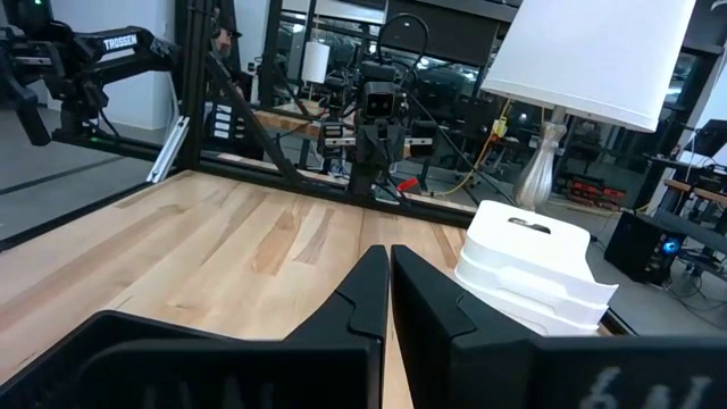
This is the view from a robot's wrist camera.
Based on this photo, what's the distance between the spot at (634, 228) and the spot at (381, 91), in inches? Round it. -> About 137 in
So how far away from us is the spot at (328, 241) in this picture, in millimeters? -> About 579 mm
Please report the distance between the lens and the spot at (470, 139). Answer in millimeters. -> About 4056 mm
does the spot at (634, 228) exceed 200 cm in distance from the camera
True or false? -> True
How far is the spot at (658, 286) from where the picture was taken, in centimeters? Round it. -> About 301 cm
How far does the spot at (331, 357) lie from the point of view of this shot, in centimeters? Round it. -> About 3 cm
